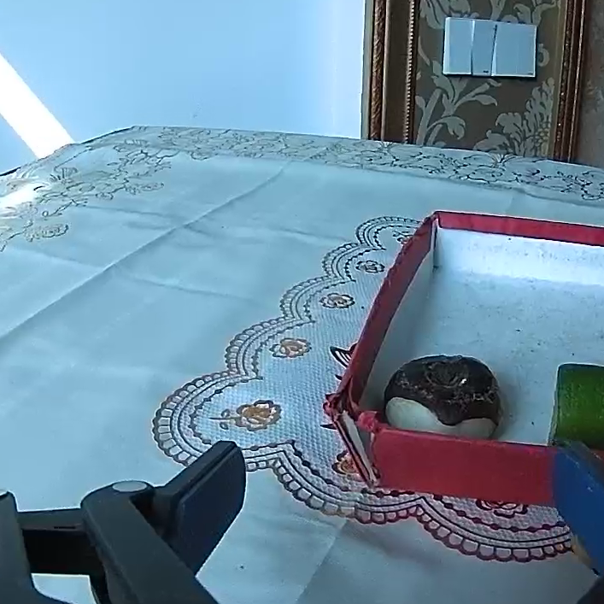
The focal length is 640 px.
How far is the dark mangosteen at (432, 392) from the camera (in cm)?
22.8
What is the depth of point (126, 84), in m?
0.798
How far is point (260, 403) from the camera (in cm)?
25.2
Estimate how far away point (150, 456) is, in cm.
21.7
